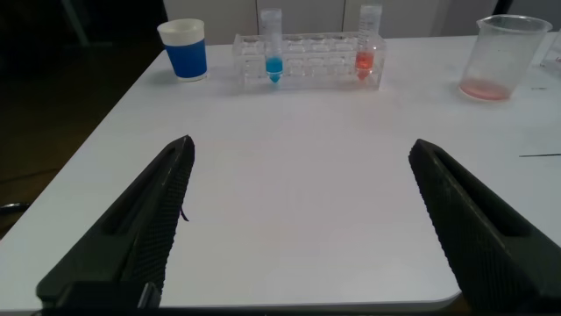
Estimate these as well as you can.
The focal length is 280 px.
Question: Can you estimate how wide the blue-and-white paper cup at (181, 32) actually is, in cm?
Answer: The span of the blue-and-white paper cup at (181, 32) from edge to edge is 6.5 cm.

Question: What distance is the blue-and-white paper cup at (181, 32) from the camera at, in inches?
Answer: The blue-and-white paper cup at (181, 32) has a depth from the camera of 17.8 in.

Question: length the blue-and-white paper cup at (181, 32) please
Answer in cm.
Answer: The true length of the blue-and-white paper cup at (181, 32), not its pixel size, is 10.7 cm.

